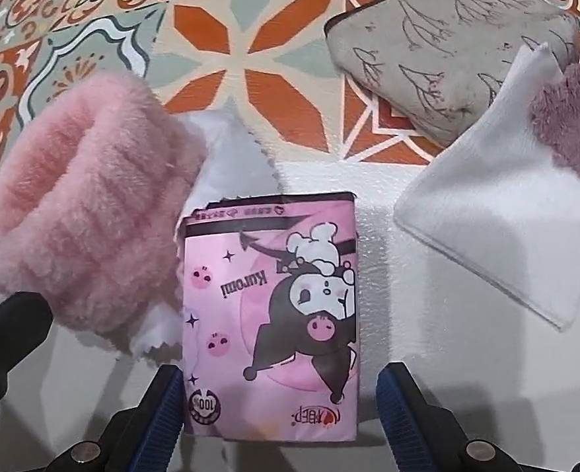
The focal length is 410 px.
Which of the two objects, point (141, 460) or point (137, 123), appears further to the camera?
point (137, 123)

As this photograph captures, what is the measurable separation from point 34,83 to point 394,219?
0.681 ft

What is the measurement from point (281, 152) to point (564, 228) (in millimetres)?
110

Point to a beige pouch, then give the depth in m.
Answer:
(446, 52), 0.128 m

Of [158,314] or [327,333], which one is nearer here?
[327,333]

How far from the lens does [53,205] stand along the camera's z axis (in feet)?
0.311

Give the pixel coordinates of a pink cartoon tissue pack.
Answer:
(274, 312)

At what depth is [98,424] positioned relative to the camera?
136mm

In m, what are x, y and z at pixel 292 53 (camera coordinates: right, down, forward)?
(0.001, -0.078, 0.162)

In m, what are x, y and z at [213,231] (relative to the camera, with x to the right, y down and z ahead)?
(-0.022, -0.001, 0.115)

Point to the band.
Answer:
(89,211)

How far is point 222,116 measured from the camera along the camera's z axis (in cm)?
15.1

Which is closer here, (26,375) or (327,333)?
(327,333)

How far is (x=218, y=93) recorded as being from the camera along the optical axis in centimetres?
16.2

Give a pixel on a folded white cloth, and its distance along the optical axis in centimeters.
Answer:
(504, 219), 13.0 centimeters

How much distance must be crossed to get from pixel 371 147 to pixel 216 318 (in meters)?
0.083

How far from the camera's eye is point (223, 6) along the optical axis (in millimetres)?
177

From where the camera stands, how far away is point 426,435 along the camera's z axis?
0.077 meters

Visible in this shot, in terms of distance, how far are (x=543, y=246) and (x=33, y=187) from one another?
17.4 cm

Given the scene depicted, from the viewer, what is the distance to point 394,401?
0.317 feet

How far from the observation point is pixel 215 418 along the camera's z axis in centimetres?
10.1
